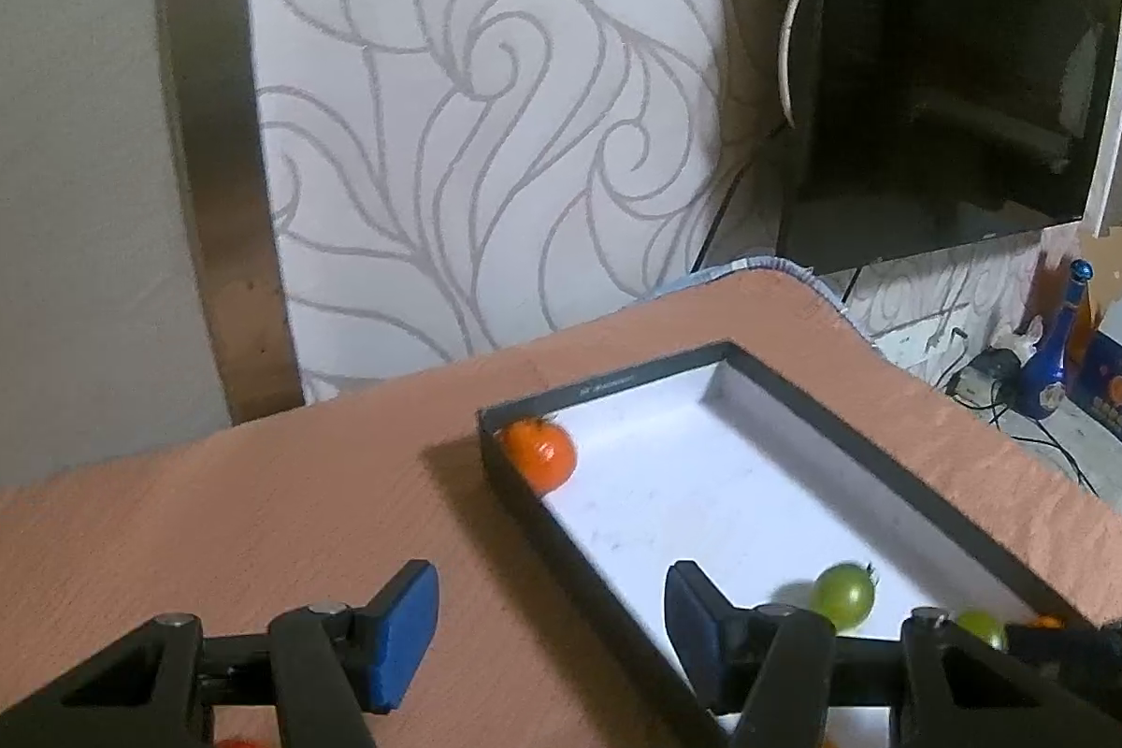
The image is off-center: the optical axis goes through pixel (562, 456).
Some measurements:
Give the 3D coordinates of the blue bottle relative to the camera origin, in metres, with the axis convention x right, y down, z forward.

[0.902, -0.055, 1.070]

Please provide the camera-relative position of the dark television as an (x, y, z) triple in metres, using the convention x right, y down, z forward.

[0.455, -0.457, 0.579]

